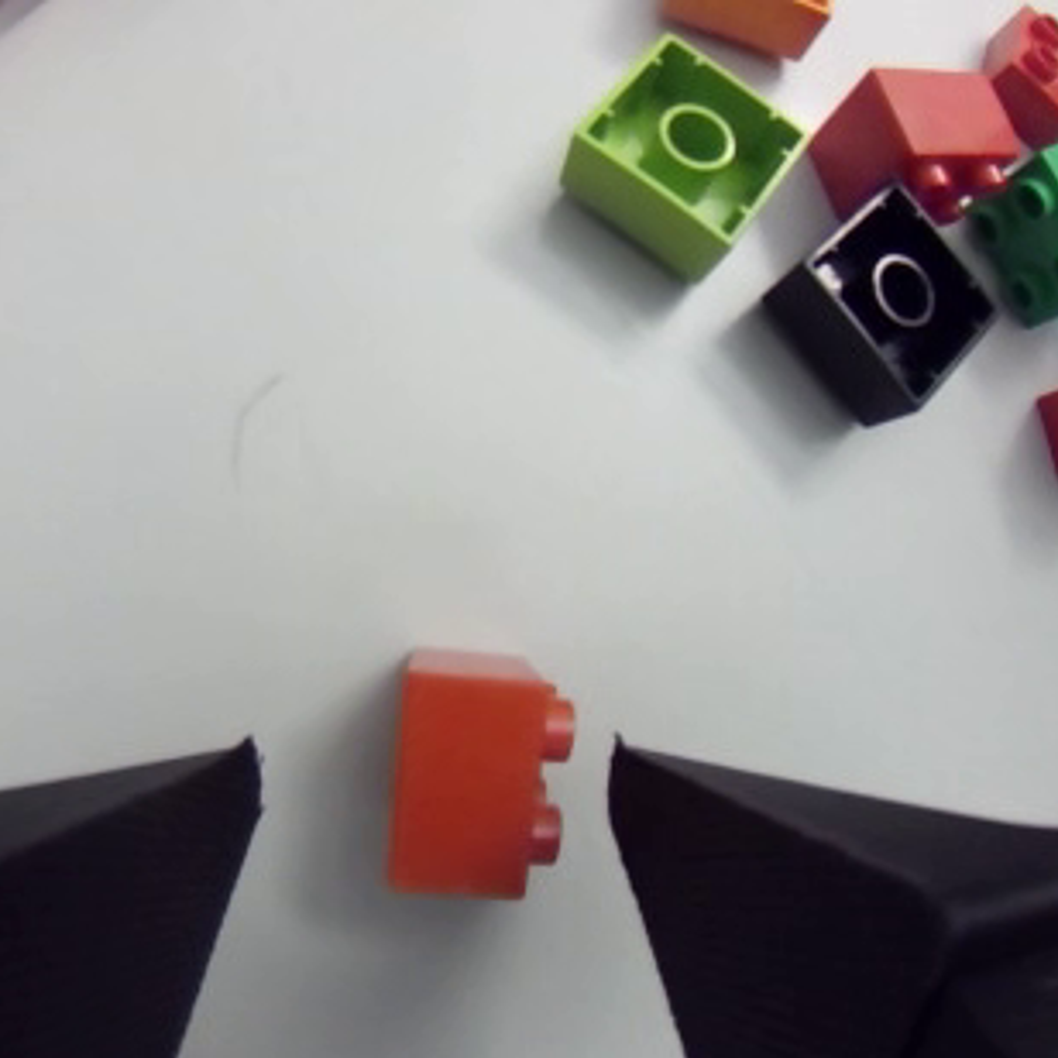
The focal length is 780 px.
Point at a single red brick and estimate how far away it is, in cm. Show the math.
Position in the image: (486, 736)
Edges: (394, 768), (545, 781)
Apparent size = sqrt((545 - 394)^2 + (781 - 768)^2) = 152 px
Actual size ≈ 2.0 cm
Depth = focal length * actual size / apparent size = 780 * 2.0 / 152 = 10.3 cm
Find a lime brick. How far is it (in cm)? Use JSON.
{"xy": [692, 139], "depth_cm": 11.8}
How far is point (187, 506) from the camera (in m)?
0.133
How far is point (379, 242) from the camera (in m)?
0.133
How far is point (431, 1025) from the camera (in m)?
0.132
